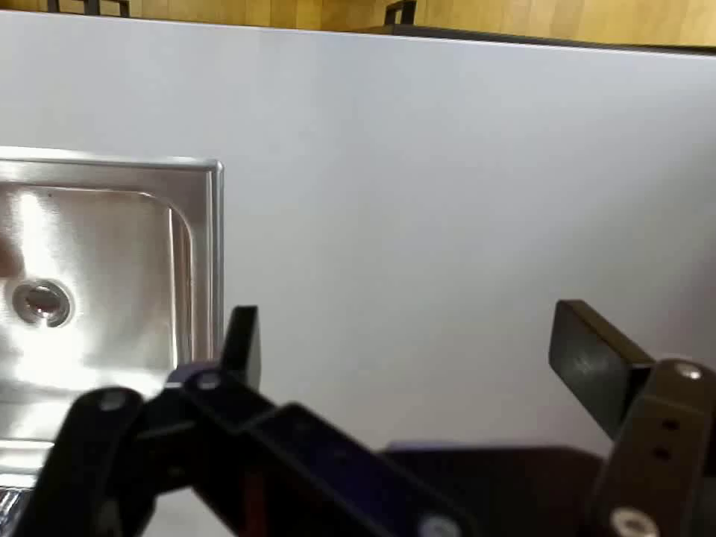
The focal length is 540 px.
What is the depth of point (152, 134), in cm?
48.0
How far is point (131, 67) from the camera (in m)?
0.459
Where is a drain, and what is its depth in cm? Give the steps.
Location: (41, 299)
Edges: (12, 298), (69, 307)
Size in the image = sqrt((69 - 12)^2 + (307 - 298)^2) = 58 px
Actual size ≈ 6.9 cm
Depth = focal length * actual size / size in the image = 540 * 6.9 / 58 = 64.2 cm
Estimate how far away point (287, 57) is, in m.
0.455
